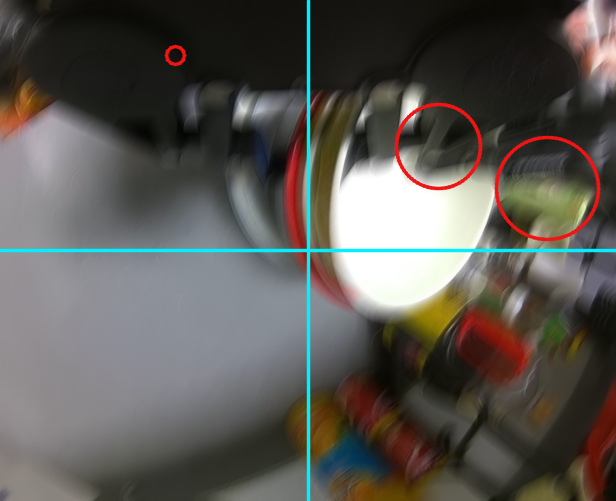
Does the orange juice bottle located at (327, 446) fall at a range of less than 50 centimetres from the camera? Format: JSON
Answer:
{"answer": true}
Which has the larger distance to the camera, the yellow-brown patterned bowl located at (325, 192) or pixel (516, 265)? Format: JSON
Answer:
{"answer": "pixel (516, 265)"}
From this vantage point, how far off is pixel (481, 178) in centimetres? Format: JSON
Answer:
{"answer_cm": 16.7}
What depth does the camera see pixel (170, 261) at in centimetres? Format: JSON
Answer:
{"answer_cm": 21.4}
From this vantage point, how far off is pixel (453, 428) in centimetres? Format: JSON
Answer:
{"answer_cm": 30.3}
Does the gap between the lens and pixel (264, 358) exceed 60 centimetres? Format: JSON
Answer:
{"answer": false}
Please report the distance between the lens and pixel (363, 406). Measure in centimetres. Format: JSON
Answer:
{"answer_cm": 34.1}
